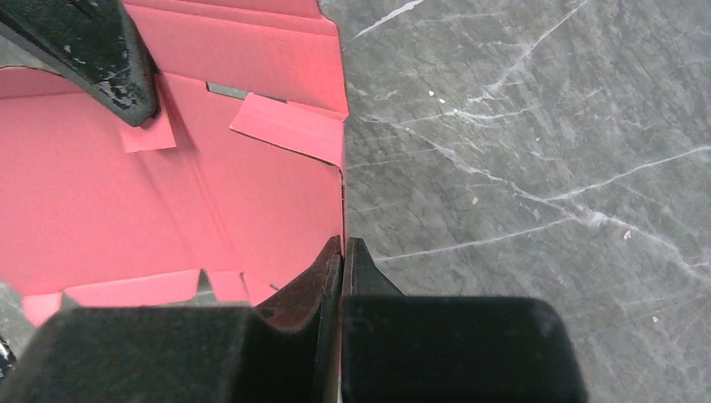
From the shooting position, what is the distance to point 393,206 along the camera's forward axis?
28.8 cm

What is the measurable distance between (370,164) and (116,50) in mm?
187

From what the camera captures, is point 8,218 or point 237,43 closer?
point 237,43

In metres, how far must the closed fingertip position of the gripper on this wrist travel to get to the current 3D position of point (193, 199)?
0.09

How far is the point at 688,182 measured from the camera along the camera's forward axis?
12.51 inches

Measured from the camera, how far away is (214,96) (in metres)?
0.14

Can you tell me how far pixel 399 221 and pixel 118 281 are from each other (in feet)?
0.64

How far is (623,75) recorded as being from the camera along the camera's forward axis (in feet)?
1.03

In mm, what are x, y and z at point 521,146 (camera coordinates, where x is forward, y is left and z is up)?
(301, -133, 44)

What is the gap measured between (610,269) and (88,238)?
1.252ft

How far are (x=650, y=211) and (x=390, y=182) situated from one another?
9.09 inches

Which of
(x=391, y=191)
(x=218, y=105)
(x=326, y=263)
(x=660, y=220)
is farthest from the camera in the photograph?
(x=660, y=220)

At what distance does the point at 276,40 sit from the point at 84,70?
72 mm

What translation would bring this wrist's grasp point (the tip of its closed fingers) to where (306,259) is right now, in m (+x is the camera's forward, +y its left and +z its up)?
(0.021, 0.020, -0.009)

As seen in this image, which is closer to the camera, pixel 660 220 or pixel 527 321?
pixel 527 321

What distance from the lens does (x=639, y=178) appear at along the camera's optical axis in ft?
1.02

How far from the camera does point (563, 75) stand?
30.7cm

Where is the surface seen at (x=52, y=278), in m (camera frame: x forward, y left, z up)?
(0.215, 0.185, -0.047)

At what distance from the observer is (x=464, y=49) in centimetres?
29.7

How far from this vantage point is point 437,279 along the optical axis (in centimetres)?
29.0

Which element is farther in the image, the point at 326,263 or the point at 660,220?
the point at 660,220

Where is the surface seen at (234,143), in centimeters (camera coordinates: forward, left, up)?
(14.6, 5.1, 2.2)

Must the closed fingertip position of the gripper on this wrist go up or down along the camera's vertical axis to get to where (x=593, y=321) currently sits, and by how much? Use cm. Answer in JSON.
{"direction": "down", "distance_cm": 8.4}

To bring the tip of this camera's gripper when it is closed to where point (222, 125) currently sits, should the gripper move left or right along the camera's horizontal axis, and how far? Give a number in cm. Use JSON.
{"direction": "left", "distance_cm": 4.9}

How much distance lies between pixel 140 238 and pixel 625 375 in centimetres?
38.6

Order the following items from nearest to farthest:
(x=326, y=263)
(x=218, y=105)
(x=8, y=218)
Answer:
(x=326, y=263)
(x=218, y=105)
(x=8, y=218)

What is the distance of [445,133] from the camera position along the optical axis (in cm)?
29.4
